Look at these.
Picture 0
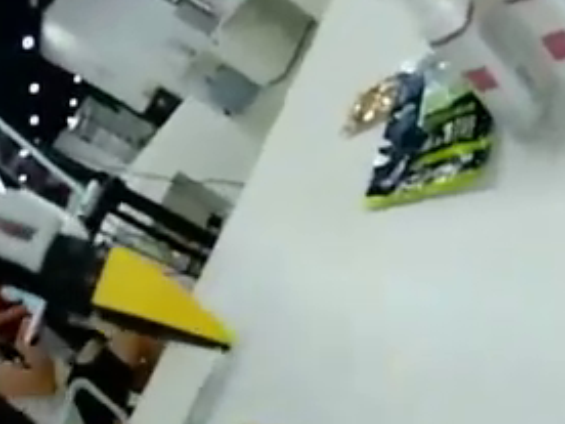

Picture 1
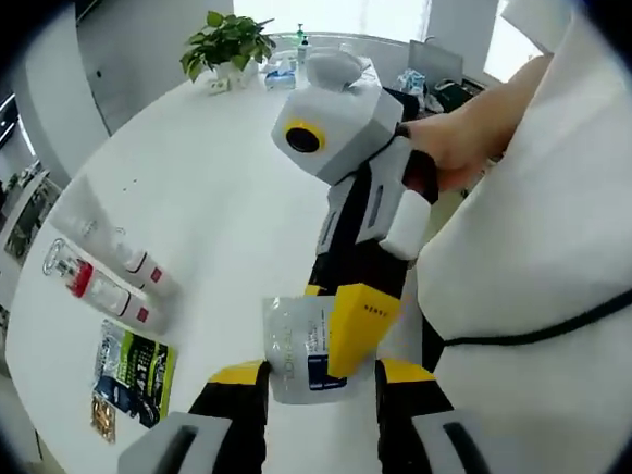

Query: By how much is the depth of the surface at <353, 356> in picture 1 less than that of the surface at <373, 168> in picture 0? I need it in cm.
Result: 24.0 cm
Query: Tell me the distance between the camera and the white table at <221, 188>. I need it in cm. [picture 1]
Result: 36.8 cm
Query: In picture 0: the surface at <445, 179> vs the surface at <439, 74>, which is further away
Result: the surface at <439, 74>
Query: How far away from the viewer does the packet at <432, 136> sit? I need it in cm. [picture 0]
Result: 29.6 cm
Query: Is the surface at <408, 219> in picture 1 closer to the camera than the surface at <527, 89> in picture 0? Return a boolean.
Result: true
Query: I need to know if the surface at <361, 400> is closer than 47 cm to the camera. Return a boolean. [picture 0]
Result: true
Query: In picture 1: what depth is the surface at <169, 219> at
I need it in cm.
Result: 33.2 cm
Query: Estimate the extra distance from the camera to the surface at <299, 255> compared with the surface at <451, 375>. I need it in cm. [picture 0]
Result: 19.4 cm
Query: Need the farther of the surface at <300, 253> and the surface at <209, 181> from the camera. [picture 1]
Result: the surface at <209, 181>
